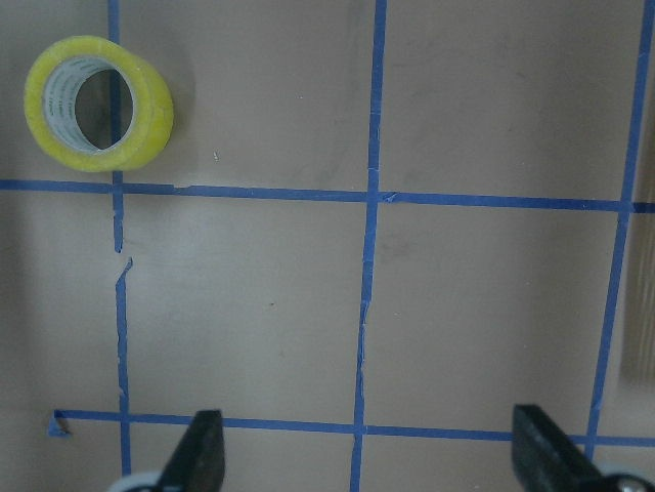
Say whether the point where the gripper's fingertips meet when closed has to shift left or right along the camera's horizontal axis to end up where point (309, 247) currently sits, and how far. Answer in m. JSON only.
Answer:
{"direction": "left", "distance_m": 0.031}

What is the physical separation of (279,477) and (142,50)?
1.460ft

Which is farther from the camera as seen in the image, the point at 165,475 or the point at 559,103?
the point at 559,103

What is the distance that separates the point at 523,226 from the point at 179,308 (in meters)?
0.344

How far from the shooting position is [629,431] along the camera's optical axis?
48.3 centimetres

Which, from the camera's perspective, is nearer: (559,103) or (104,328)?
(559,103)

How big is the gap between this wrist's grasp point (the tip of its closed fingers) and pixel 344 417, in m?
0.350

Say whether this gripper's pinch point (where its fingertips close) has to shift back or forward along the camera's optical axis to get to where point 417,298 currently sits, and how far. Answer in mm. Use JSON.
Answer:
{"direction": "forward", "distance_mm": 306}

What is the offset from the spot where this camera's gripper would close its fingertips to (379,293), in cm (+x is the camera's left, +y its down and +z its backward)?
(-3.7, -1.1, -30.7)

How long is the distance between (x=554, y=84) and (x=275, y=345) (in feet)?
1.179

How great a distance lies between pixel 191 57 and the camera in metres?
0.436

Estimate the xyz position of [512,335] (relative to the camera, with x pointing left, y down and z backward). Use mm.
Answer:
(-180, 88, -470)

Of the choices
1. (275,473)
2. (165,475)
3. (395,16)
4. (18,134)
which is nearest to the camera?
(165,475)

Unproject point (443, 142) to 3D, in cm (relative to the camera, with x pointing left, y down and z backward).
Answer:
(-10.5, -9.5, -44.1)

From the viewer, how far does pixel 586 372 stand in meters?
0.474

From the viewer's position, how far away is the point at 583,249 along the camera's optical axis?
0.453 meters

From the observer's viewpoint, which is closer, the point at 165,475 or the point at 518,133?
the point at 165,475

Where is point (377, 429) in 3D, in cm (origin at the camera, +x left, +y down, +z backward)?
(-4.9, 18.9, -49.0)

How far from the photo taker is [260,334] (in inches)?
18.79

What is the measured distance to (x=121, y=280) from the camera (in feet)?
1.547

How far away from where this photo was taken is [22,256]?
47.1 centimetres

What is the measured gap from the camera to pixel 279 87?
437 mm

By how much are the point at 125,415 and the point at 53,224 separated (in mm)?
208

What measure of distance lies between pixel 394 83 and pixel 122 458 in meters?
0.473

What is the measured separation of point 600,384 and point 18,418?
23.72 inches

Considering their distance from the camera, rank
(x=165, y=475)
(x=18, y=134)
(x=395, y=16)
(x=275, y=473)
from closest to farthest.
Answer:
1. (x=165, y=475)
2. (x=395, y=16)
3. (x=18, y=134)
4. (x=275, y=473)

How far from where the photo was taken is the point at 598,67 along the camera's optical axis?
1.396ft
